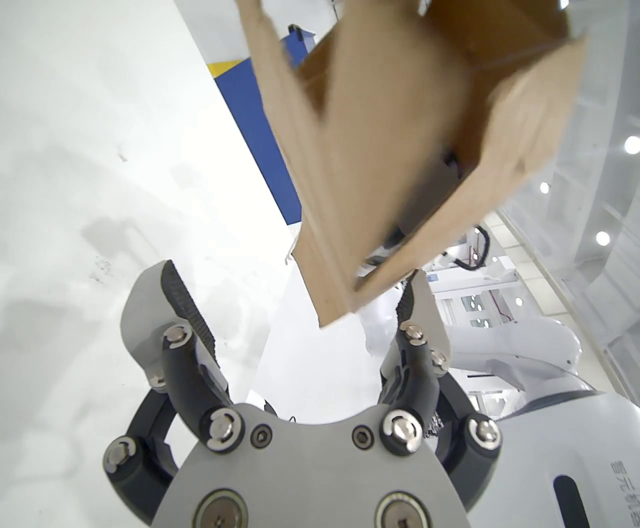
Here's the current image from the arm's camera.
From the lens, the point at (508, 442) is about 29.7 cm away.
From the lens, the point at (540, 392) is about 35.7 cm away.
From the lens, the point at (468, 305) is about 606.9 cm away.
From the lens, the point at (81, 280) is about 21.3 cm away.
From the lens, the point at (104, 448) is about 20.1 cm away.
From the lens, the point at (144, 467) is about 6.2 cm away.
